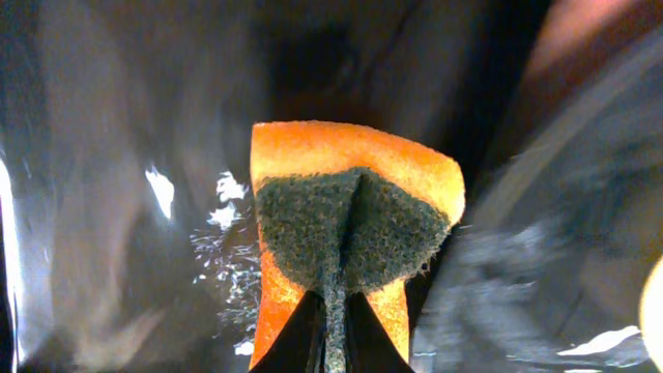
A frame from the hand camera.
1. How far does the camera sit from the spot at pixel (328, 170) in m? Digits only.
0.080
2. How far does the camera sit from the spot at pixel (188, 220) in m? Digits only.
0.144
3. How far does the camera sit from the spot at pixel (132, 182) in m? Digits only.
0.136
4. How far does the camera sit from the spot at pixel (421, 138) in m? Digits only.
0.136
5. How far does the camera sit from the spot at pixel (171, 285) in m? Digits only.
0.156
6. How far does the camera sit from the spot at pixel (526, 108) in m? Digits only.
0.134
